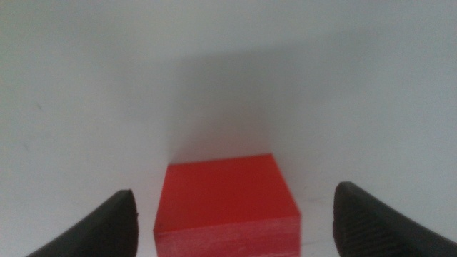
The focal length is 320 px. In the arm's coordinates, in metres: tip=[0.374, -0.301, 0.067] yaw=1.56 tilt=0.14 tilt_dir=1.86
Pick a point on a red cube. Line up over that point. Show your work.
Red cube: pixel (226, 197)
Spot straight below the gripper: (239, 212)
Gap right in the picture ≈ -0.004 m
Gap up in the picture ≈ 0.005 m
Picture right, in the arm's axes = (cos(yaw), sin(yaw)) = (cos(1.56), sin(1.56)) = (0.011, 1.000)
Picture up, in the arm's axes = (-sin(yaw), cos(yaw)) = (-1.000, 0.011)
Move = gap right * picture right + gap up * picture up = -0.004 * (0.011, 1.000) + 0.005 * (-1.000, 0.011) = (-0.005, -0.004) m
Target = tip + move = (0.374, -0.301) + (-0.005, -0.004) = (0.369, -0.305) m
Length of the move = sqrt((-0.005)^2 + (-0.004)^2) = 0.006 m
Already lined up (within 0.02 m)? 0.006 < 0.02, so yes
